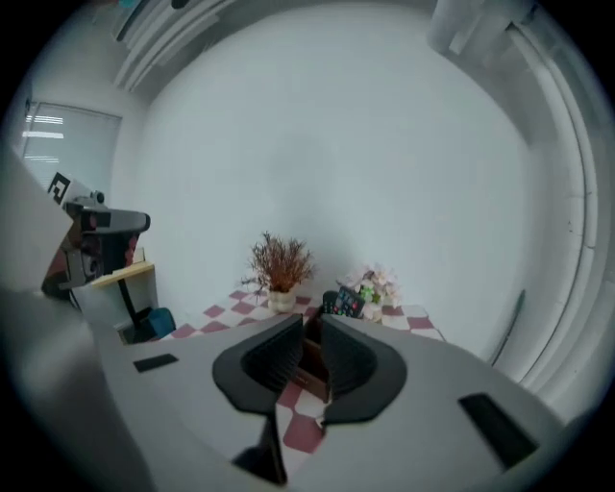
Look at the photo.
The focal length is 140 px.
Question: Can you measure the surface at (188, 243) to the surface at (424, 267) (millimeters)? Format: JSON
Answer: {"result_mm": 1175}

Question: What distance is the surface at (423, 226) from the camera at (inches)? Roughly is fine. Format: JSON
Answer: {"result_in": 17}

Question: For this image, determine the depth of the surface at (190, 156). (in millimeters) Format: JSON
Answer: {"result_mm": 619}

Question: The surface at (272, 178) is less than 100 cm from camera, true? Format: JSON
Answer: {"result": true}

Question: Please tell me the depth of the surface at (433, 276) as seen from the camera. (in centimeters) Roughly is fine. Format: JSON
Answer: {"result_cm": 43}

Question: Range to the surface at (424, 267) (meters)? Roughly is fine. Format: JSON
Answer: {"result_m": 0.44}

